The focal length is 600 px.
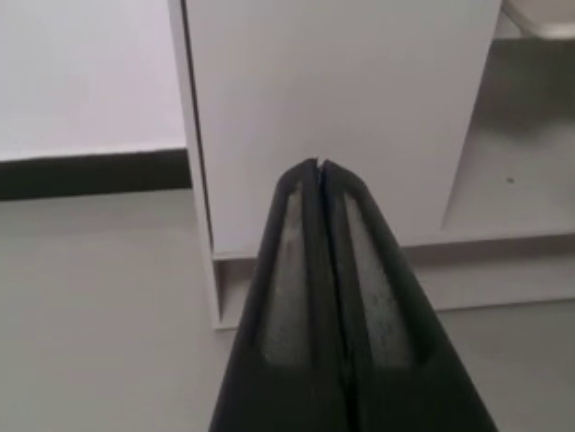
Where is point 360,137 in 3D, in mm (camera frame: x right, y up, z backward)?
(58, 64, -488)

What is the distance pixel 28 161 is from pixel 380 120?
1.551ft

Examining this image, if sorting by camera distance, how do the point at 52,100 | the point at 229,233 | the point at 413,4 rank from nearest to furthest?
the point at 413,4, the point at 229,233, the point at 52,100

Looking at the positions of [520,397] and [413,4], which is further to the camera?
[520,397]

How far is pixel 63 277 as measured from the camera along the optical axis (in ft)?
2.290

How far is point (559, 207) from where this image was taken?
0.614 meters

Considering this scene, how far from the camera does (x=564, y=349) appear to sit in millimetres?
664

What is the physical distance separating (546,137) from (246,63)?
40.9 centimetres

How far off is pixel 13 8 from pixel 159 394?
0.430 meters

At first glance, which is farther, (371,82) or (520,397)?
(520,397)

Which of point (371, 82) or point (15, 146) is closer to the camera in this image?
point (371, 82)

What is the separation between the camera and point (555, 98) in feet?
2.359

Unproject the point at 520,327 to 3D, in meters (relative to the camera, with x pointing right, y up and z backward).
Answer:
(0.261, -0.125, -0.681)

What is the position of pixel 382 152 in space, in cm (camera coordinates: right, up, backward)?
(7.8, 5.4, -50.3)

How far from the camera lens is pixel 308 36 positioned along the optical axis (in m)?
0.418

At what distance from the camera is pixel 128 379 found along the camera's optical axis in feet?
2.018

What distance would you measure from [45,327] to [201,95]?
36.7 centimetres

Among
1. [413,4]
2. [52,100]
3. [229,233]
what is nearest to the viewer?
[413,4]

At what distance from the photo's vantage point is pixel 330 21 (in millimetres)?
413

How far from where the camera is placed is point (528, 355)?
2.154 feet

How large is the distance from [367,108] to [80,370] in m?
0.403

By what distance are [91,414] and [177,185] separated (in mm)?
314

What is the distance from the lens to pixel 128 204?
775mm
